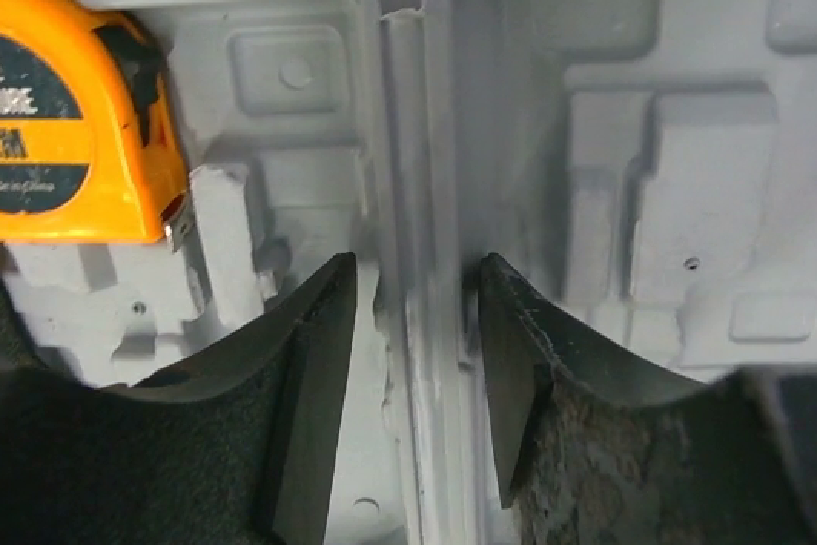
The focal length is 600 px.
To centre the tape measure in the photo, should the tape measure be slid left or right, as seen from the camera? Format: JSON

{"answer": "right"}

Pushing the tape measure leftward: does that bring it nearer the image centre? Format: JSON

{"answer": "no"}

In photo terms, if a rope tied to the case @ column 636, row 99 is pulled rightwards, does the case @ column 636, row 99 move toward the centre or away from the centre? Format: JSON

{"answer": "away from the centre"}

